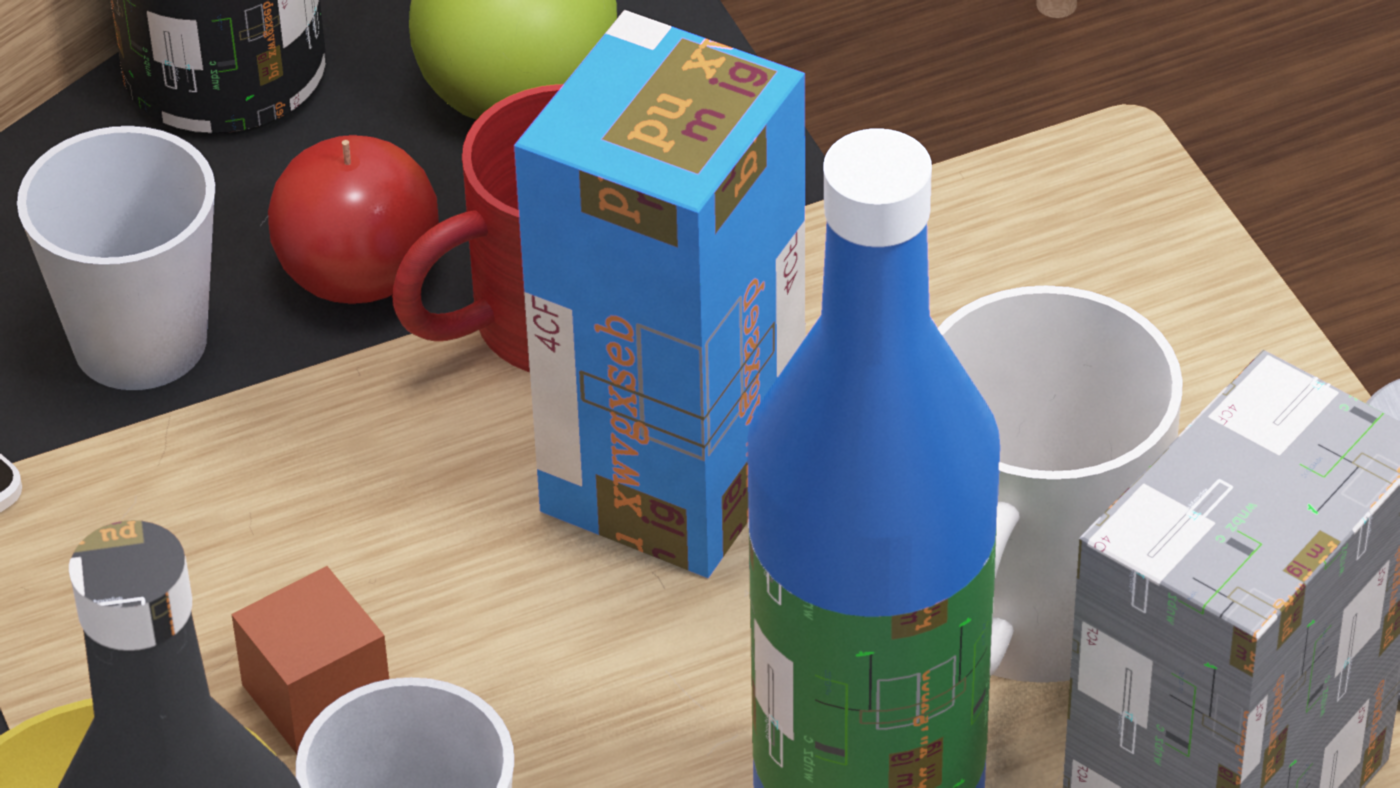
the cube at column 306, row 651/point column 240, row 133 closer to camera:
cube at column 306, row 651
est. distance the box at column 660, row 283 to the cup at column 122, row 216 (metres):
0.3
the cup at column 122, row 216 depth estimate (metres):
1.6
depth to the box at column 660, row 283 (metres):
1.4
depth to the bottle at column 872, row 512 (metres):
1.3
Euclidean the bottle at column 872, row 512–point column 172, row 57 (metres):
0.5
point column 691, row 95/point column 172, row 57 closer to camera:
point column 691, row 95
